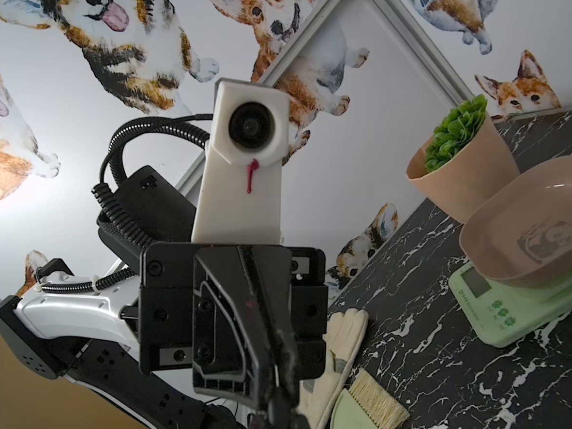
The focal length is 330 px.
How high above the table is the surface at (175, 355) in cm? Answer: about 29.6 centimetres
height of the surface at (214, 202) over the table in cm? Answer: about 32.7 centimetres
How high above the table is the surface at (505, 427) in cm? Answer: about 0.0 centimetres
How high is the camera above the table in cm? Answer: about 32.5 centimetres
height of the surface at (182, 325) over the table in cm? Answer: about 30.2 centimetres
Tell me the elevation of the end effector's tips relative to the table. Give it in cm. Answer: about 27.1 centimetres
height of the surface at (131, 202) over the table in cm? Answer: about 36.7 centimetres
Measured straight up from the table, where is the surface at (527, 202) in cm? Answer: about 5.3 centimetres
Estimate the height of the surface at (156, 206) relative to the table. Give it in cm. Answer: about 35.5 centimetres
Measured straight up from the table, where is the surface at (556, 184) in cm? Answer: about 5.3 centimetres
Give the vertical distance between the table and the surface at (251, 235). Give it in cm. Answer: about 30.2 centimetres
